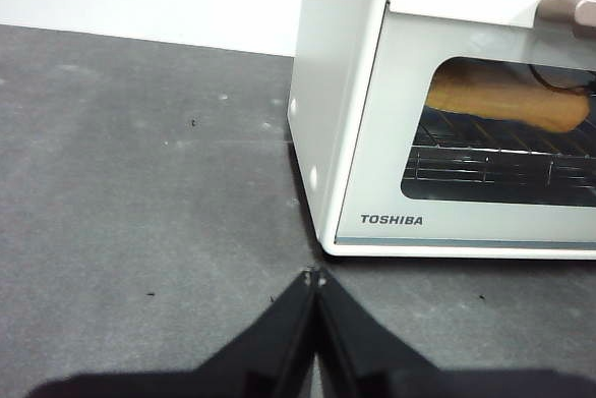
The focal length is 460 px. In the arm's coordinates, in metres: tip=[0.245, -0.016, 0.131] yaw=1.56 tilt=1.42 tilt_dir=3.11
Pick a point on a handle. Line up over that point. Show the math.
Handle: at (593, 17)
Going straight down, the gripper lands: below the image
Gap right in the image ≈ 0.112 m
Gap up in the image ≈ 0.121 m
Image right, in the arm's axes = (cos(yaw), sin(yaw)) = (cos(1.56), sin(1.56)) = (0.011, 1.000)
Image up, in the arm's axes = (-sin(yaw), cos(yaw)) = (-1.000, 0.011)
Move = gap right · image right + gap up · image up = 0.112 · (0.011, 1.000) + 0.121 · (-1.000, 0.011) = (-0.120, 0.113) m
Target = tip + move = (0.245, -0.016) + (-0.120, 0.113) = (0.125, 0.097) m
Length of the move = √((-0.120)² + 0.113²) = 0.165 m
Lined up before the move (within 0.02 m)? 0.165 ≥ 0.02, so no
